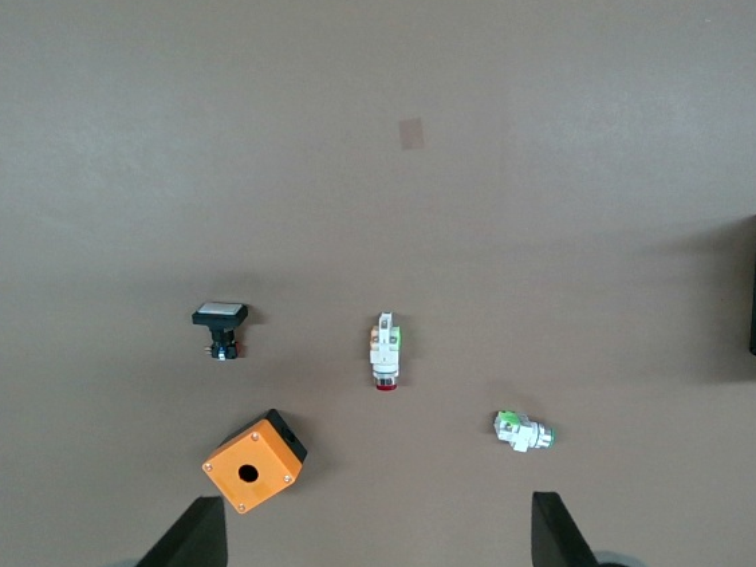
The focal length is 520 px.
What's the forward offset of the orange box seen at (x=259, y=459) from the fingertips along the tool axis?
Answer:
37.3 centimeters
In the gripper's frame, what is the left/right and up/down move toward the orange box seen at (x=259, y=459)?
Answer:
Left by 15.4 centimeters, down by 12.8 centimeters
